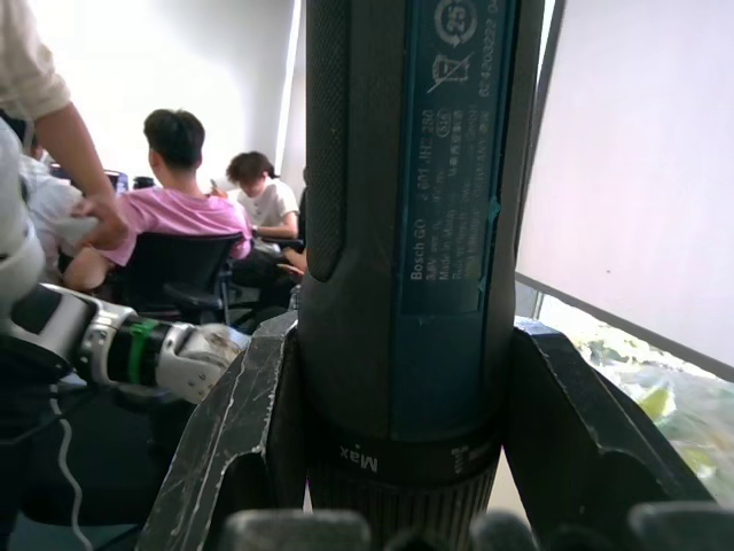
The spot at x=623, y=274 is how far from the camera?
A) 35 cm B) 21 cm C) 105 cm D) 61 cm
C) 105 cm

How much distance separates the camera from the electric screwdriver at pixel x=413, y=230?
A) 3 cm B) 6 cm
B) 6 cm

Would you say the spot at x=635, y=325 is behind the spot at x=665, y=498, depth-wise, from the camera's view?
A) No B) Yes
B) Yes

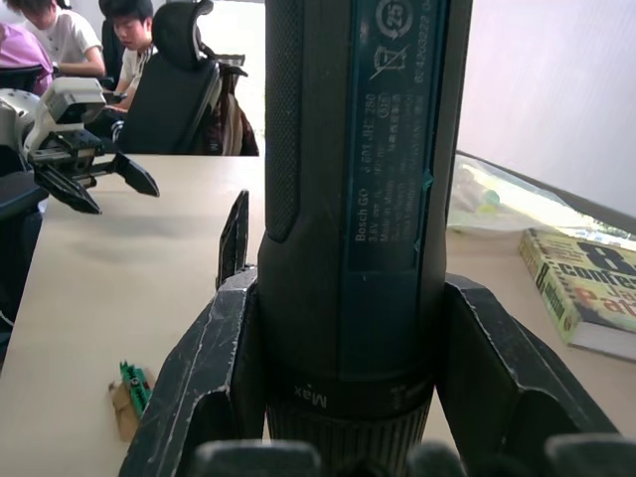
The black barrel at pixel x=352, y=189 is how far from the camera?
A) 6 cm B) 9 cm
A) 6 cm

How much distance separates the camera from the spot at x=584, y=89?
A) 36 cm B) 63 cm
B) 63 cm

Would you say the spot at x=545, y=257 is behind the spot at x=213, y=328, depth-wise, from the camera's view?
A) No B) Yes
B) Yes

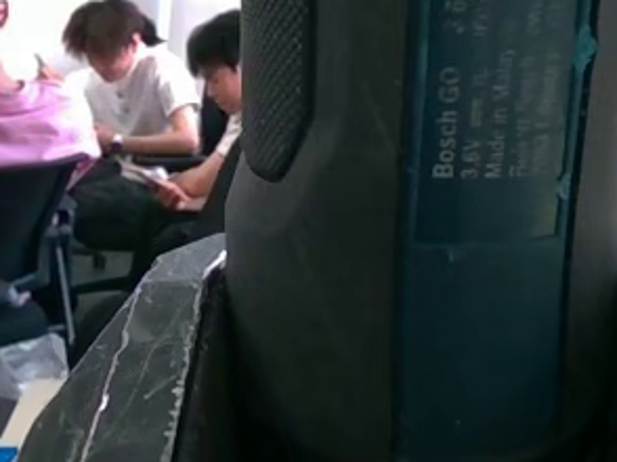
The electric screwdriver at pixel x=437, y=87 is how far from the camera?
6 cm

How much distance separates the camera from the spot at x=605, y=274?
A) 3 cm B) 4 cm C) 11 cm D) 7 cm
D) 7 cm

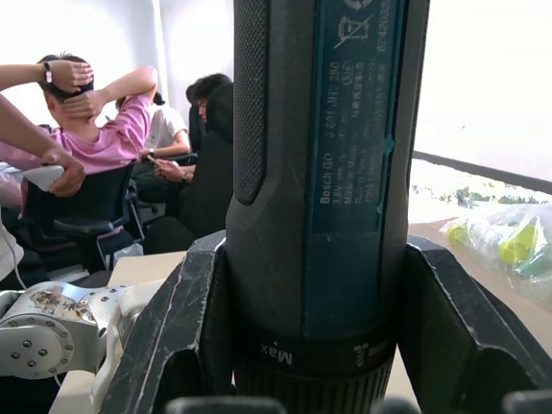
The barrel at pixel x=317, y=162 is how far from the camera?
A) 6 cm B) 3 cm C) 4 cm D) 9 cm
A) 6 cm

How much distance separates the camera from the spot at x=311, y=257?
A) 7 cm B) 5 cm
A) 7 cm

